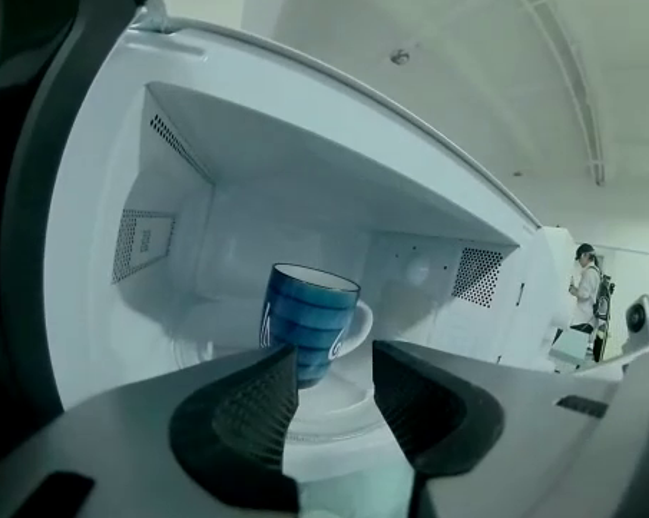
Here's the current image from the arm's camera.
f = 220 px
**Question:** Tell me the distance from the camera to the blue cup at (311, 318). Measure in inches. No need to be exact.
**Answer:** About 6 inches.

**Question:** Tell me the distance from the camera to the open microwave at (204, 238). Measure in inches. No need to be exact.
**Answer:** About 12 inches.

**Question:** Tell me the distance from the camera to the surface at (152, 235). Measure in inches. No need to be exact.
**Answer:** About 7 inches.

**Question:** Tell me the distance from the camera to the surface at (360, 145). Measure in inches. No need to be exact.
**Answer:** About 4 inches.

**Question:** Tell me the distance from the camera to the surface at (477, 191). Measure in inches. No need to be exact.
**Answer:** About 5 inches.

